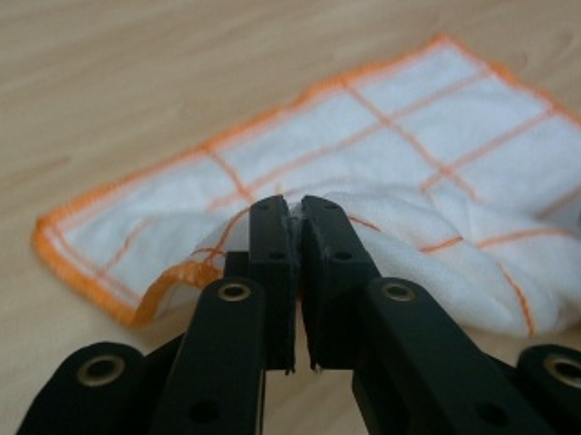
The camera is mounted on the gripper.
The distance separating the point at (403, 267) and the cloth near (416, 136) is roughly 11.5 cm.
Comparing the cloth near (416, 136) and the point at (403, 267), the more distant object is the cloth near (416, 136).
distance from the point at (405, 164) to the point at (541, 361) is roughly 16.3 cm
The distance from the camera to the point at (447, 171) exceeds that to the point at (541, 361) by 15.2 cm.
The camera sees the point at (113, 71) at a depth of 24.1 cm.
